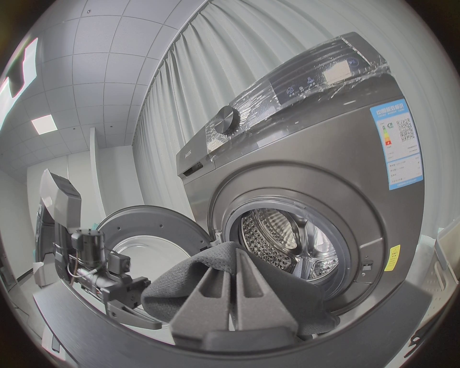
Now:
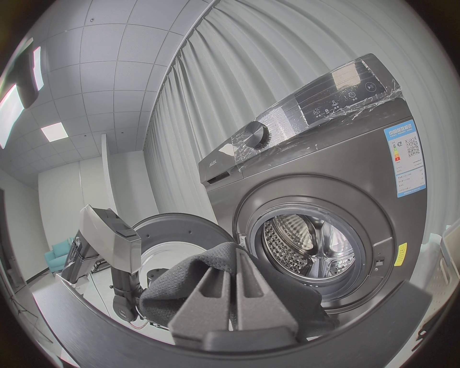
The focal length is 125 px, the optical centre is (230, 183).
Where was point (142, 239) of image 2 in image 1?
[113, 231]
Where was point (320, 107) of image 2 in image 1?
[294, 85]
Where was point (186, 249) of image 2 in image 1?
[158, 244]
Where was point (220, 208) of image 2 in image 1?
[195, 202]
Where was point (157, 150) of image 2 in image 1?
[145, 145]
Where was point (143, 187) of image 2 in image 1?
[131, 183]
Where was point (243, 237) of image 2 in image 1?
[219, 233]
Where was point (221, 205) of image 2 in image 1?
[197, 199]
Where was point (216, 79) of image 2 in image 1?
[206, 74]
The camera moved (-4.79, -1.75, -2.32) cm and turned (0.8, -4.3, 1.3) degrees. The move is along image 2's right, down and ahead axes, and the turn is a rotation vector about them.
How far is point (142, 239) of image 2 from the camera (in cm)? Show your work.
In image 1: (113, 231)
Lens distortion: too large to triangulate
Depth by eye ≈ 30.6 cm
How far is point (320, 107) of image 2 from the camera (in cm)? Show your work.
In image 1: (294, 85)
Lens distortion: too large to triangulate
Depth by eye ≈ 15.9 cm
